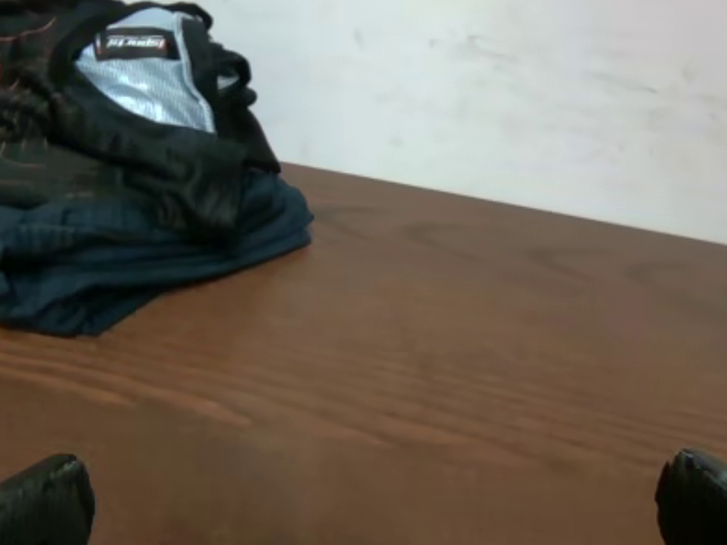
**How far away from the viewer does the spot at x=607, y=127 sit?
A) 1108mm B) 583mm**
B

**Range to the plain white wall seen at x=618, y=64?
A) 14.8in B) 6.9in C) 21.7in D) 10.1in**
C

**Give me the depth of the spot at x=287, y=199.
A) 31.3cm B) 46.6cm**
B

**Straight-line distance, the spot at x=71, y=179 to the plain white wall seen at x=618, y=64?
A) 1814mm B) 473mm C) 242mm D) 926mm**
B

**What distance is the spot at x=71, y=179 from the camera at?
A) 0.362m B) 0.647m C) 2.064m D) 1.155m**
A

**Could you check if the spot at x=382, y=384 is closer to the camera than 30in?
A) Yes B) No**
A

